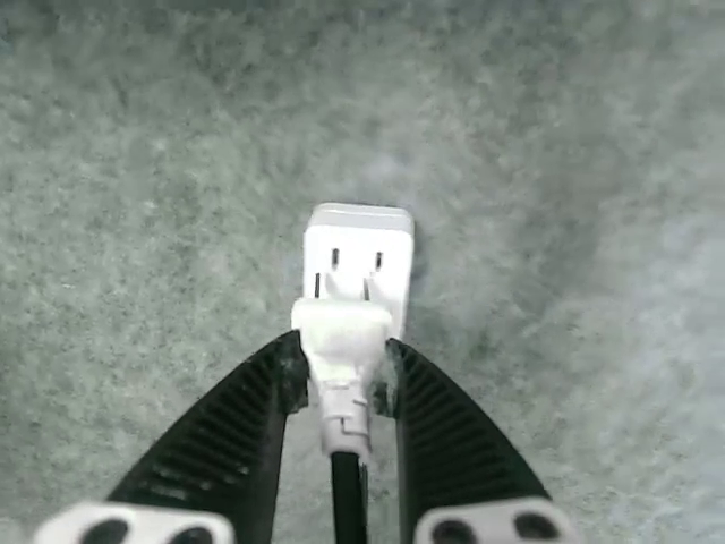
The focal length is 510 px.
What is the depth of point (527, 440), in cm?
20.7
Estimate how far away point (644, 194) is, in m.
0.161
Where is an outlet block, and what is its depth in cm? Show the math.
Position in the image: (359, 239)
Endpoints: (304, 262), (410, 274)
Apparent span = sqrt((410 - 304)**2 + (274 - 262)**2) = 107 px
Physical span ~ 2.9 cm
Distance = focal length * physical span / apparent span = 510 * 2.9 / 107 = 13.8 cm
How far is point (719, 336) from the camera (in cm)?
18.4
